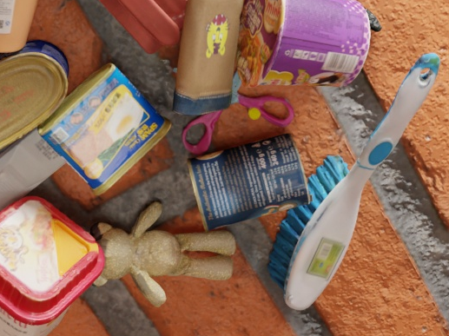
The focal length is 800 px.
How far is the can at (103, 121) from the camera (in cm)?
77.0
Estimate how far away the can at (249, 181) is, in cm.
80.3
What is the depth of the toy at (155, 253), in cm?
83.3
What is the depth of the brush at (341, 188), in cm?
79.6
